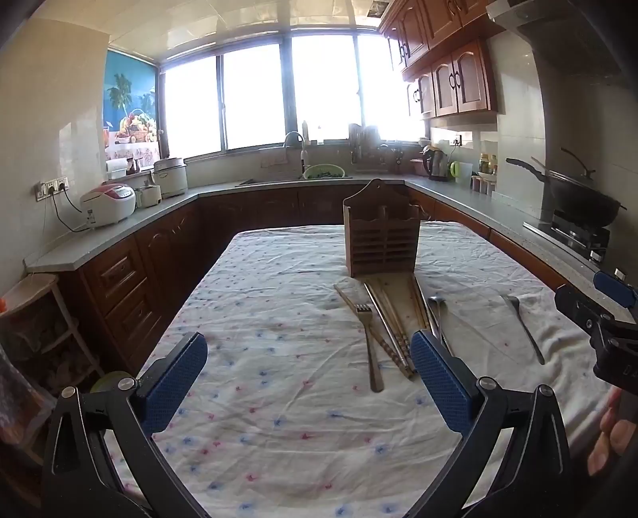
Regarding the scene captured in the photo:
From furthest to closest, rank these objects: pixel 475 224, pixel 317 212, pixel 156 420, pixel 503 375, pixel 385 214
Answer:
pixel 317 212 > pixel 475 224 > pixel 385 214 > pixel 503 375 > pixel 156 420

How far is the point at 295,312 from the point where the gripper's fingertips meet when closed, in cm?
26.6

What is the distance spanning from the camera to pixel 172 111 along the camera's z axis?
6.334 ft

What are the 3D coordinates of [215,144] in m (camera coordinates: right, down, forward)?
(-0.894, -1.146, 2.110)

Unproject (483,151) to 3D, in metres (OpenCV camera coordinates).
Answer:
(1.179, -0.738, 1.209)

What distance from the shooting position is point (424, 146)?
6.235 ft

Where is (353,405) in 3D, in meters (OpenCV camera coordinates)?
(0.050, 0.155, 0.231)

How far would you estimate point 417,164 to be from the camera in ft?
5.72

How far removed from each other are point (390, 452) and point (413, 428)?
0.04 meters

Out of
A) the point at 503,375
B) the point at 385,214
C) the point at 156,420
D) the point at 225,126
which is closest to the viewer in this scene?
the point at 156,420

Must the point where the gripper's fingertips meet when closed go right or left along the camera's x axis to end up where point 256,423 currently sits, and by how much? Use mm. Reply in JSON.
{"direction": "left", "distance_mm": 52}

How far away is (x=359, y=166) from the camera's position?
1.84 metres

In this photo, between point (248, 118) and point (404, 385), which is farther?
point (248, 118)

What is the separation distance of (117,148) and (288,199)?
4.931ft

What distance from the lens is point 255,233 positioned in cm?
78.0

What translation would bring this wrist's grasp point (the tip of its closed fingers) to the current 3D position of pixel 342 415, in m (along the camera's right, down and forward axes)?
(0.037, 0.126, 0.088)

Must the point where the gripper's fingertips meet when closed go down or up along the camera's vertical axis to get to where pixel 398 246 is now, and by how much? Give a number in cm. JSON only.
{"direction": "up", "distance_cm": 6.6}

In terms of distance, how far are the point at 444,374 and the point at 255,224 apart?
1.66 metres

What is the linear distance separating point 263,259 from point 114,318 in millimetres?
765

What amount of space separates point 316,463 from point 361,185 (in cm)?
156.2

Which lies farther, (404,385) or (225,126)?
(225,126)

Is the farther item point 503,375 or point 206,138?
point 206,138

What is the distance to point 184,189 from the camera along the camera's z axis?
1684 millimetres

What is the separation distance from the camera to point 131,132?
1.52 meters

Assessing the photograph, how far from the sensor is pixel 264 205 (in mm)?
1602

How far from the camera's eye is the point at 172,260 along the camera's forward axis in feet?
4.19

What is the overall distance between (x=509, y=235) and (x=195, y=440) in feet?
2.83
